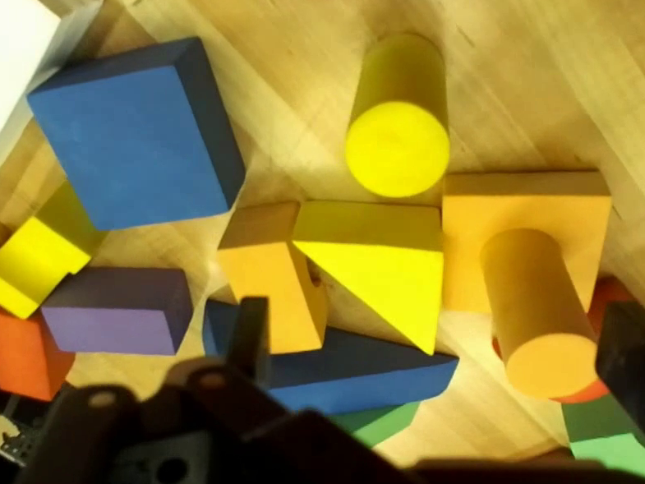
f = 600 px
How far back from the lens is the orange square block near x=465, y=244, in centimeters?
30.0

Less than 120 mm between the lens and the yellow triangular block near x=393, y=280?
no

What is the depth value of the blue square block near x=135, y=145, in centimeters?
27.5

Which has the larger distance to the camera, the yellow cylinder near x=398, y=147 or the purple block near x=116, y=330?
purple block

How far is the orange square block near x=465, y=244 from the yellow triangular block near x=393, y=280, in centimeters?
4.0

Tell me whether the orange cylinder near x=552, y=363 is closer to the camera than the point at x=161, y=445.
no

